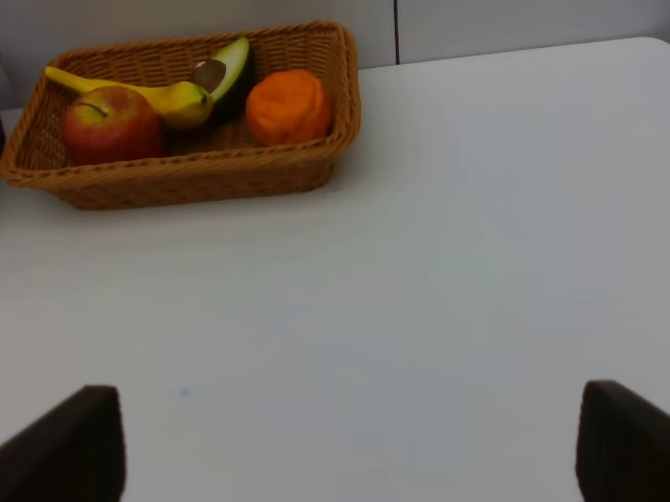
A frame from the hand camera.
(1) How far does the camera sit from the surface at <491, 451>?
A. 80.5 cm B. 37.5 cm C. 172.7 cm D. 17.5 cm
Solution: B.
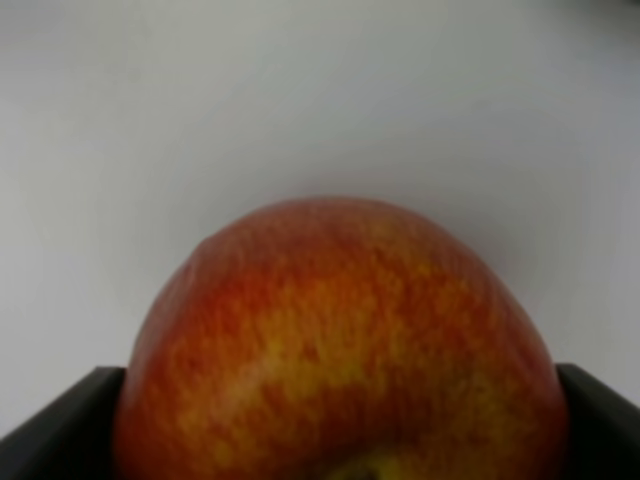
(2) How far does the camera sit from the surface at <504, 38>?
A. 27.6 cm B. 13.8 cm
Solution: B.
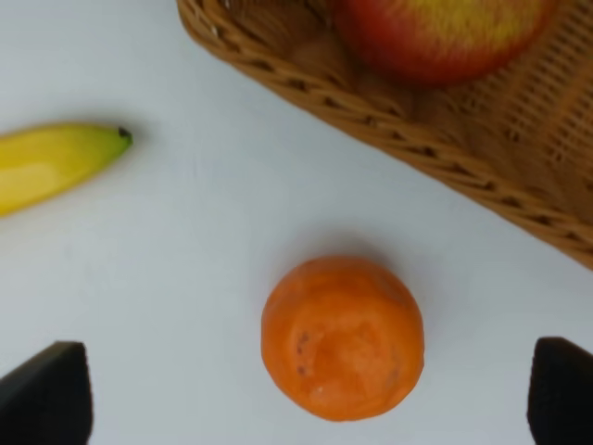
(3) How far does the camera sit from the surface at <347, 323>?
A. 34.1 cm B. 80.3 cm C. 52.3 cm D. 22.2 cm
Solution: D.
